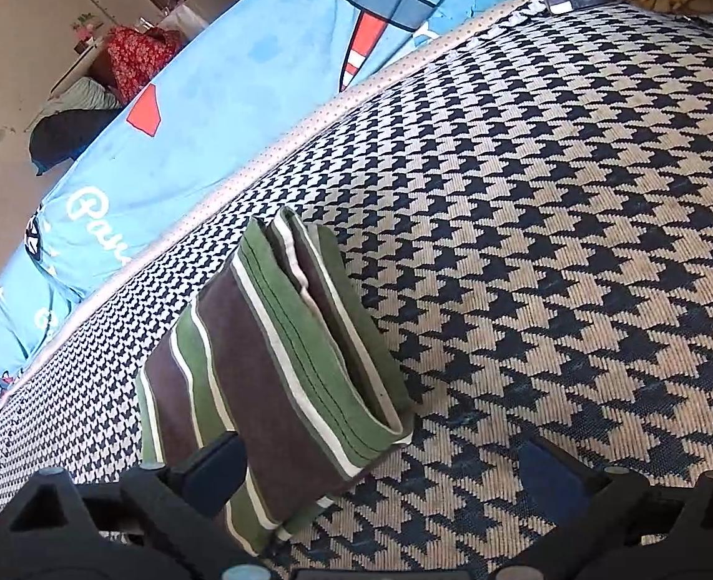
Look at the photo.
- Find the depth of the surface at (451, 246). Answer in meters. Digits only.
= 0.245
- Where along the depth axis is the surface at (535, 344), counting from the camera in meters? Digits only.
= 0.178
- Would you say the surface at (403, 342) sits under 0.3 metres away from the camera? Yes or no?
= yes
